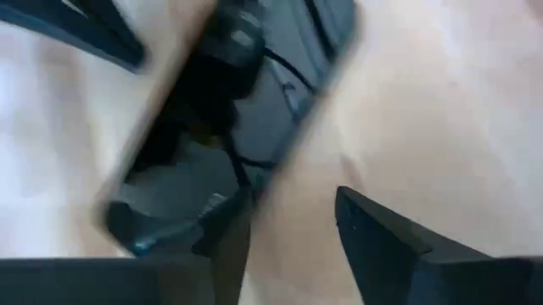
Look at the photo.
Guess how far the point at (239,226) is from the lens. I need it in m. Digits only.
0.077
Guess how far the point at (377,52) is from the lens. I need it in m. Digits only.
0.125
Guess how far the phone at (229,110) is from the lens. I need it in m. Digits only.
0.137
